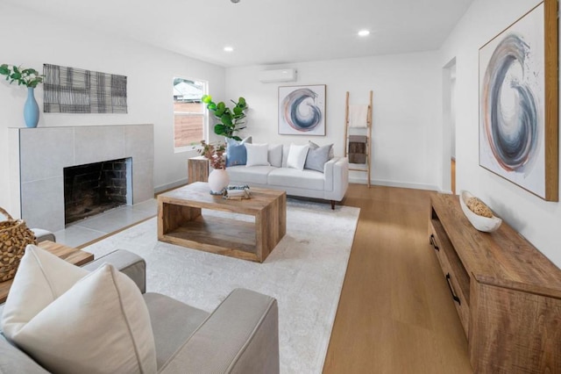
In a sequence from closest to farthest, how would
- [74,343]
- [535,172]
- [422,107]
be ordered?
[74,343]
[535,172]
[422,107]

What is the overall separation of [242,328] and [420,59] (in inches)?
223

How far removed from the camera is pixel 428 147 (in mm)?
5383

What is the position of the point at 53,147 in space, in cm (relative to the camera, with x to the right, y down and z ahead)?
(-251, -43, 333)

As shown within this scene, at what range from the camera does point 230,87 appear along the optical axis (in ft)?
22.3

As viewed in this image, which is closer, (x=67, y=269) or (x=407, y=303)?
(x=67, y=269)

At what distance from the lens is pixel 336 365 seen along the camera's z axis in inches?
61.0

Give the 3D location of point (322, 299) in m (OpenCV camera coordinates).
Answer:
(0.29, 0.79, 2.11)

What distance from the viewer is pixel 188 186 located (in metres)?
3.49

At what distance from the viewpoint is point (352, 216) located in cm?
394

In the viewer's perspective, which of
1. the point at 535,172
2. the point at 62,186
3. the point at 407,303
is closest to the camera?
the point at 535,172

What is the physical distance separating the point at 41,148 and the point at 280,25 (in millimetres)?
3087

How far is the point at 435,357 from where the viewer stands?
1594mm

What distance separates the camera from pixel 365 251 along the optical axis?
2.91 m

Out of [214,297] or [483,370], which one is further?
[214,297]

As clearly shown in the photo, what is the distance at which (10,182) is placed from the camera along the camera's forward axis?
3.15m

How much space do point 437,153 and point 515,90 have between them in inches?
138

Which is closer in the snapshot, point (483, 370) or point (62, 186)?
point (483, 370)

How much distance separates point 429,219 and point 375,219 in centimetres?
88

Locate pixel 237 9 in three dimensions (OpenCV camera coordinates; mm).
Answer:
(-457, -1906, 3230)

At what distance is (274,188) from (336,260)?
6.39ft

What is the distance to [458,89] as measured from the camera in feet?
11.9

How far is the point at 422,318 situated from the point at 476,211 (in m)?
0.84
